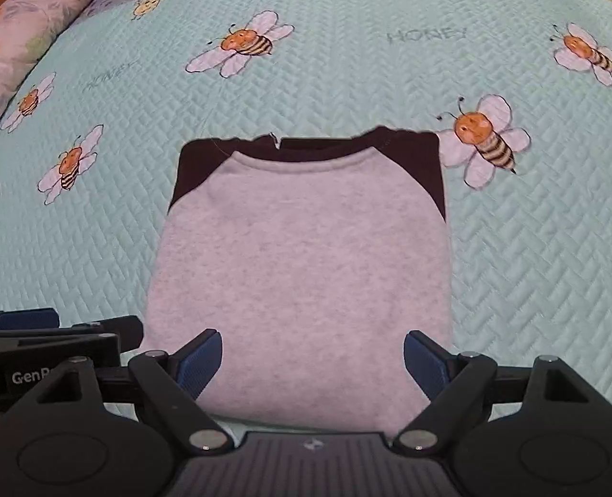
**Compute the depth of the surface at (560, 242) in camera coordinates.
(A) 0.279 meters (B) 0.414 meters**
A

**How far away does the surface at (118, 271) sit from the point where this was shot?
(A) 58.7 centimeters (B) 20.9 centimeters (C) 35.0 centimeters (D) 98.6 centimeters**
C

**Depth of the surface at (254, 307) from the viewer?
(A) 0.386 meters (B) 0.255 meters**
B

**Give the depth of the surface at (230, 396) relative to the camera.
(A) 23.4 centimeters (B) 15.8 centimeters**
A

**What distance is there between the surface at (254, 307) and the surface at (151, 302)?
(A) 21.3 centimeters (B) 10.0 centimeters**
B

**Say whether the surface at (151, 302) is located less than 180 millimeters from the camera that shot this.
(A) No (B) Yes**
A

